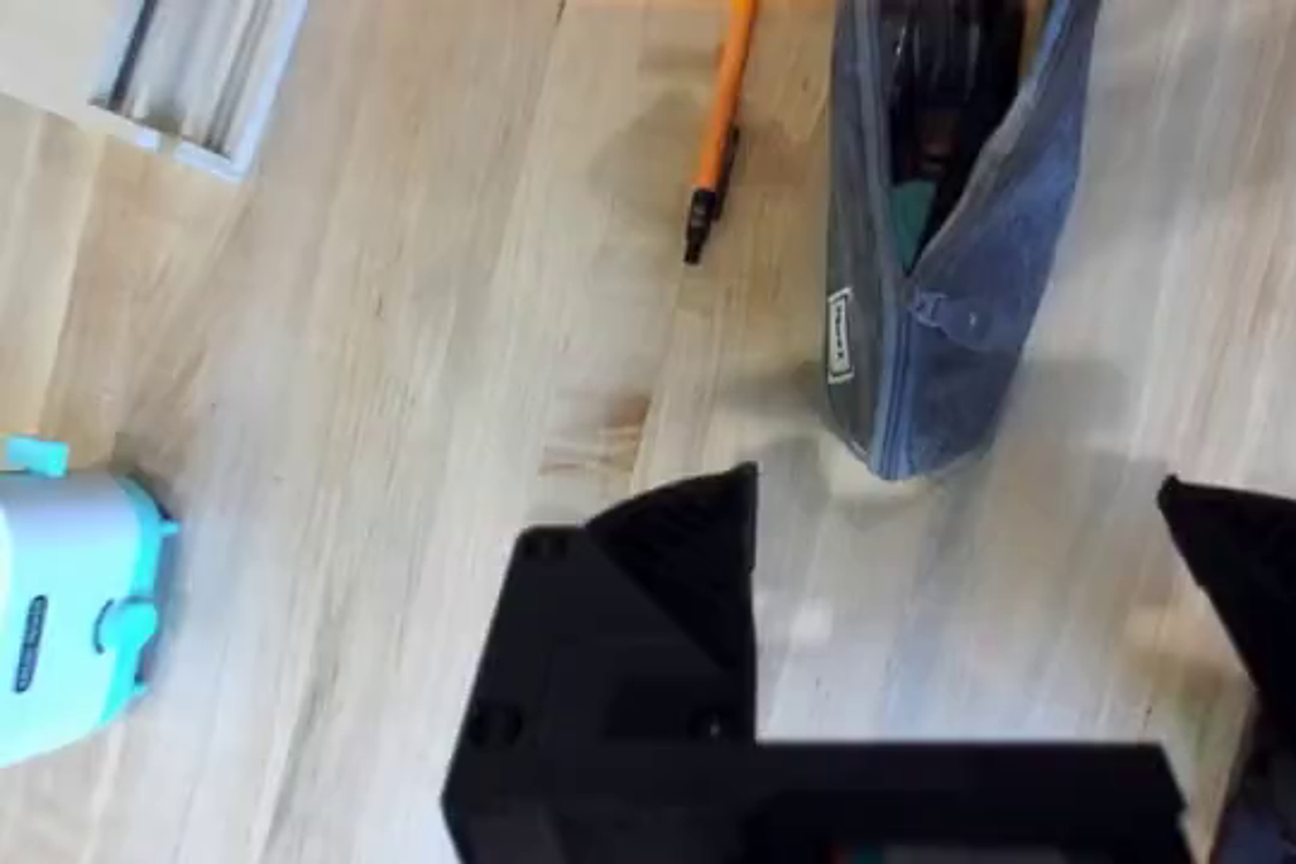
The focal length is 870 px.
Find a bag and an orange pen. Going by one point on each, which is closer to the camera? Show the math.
Bag: pixel (937, 286), depth ≈ 30.7 cm
Orange pen: pixel (716, 157), depth ≈ 40.3 cm
Comparison: 30.7 < 40.3
Answer: bag
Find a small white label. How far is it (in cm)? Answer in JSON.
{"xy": [841, 351], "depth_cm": 36.0}
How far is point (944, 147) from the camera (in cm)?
36.9
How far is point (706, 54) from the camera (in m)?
0.412
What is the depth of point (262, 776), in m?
0.450
